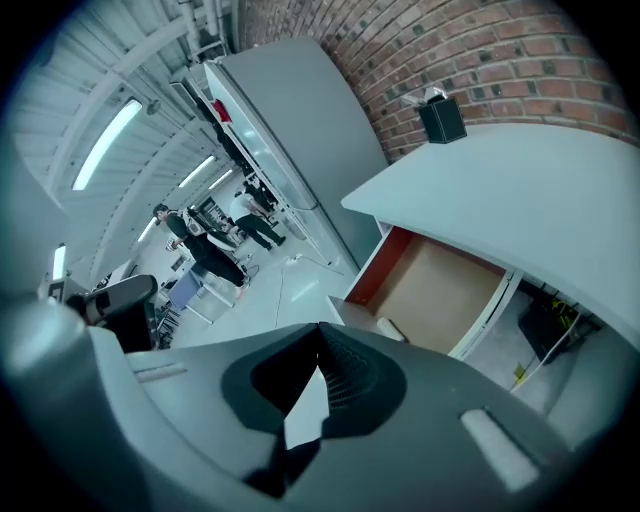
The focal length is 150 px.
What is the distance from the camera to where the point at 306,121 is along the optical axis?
0.531 metres

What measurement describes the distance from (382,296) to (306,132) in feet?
2.321

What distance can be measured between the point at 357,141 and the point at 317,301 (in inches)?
44.33

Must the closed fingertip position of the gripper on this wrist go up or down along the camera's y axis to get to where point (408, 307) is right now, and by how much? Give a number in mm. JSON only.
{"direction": "down", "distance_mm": 96}

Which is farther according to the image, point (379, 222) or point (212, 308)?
point (212, 308)

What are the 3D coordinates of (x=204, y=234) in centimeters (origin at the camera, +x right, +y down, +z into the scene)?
(-149.4, -22.7, 168.9)

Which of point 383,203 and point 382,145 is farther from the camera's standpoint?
point 382,145

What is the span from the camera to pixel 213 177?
3.991 m

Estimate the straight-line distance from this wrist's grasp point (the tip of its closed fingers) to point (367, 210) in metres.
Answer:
0.225

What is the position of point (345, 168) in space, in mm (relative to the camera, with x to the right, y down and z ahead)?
(126, -403, 669)

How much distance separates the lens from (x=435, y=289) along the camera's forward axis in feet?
1.032

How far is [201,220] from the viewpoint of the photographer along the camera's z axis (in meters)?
1.711

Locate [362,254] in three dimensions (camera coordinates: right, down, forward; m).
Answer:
(0.256, 0.015, 0.875)

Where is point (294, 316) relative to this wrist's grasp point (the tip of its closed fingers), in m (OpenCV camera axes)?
(-0.202, 0.492, 1.102)

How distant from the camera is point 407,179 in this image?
0.268 metres

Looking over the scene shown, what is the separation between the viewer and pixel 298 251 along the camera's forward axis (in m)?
2.053

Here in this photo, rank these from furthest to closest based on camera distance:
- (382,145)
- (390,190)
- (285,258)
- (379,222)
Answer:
1. (285,258)
2. (382,145)
3. (379,222)
4. (390,190)

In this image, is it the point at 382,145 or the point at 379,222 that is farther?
the point at 382,145

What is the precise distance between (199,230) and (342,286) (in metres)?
1.817

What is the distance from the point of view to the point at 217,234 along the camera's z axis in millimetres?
1837

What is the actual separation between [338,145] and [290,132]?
0.229m

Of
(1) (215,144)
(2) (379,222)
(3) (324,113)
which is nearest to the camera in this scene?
(2) (379,222)

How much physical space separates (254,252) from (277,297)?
2081 mm

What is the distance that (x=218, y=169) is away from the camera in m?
3.970

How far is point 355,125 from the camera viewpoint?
614 mm

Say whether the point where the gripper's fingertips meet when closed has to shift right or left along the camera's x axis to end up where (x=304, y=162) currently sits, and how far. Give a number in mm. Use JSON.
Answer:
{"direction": "left", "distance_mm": 56}

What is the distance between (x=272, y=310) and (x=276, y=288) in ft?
0.995
